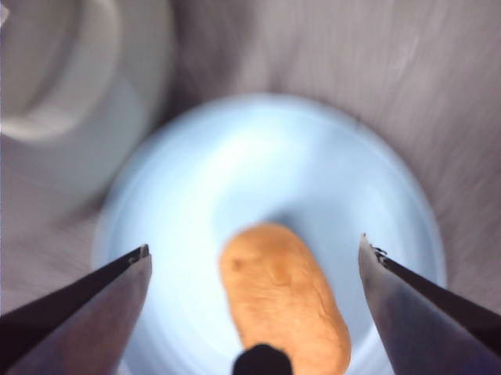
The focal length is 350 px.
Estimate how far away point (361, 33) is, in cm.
22.8
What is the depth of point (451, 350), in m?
0.08
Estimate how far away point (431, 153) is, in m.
0.21
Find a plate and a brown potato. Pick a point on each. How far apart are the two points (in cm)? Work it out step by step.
Plate: at (246, 160), depth ≈ 22.8 cm
Brown potato: at (282, 304), depth ≈ 16.4 cm
Difference in the image plane ≈ 7.4 cm
Depth difference = 22.8 − 16.4 = 6.4 cm
Distance = √(difference in the image plane² + depth difference²) = √(7.4² + 6.4²) = 9.8 cm
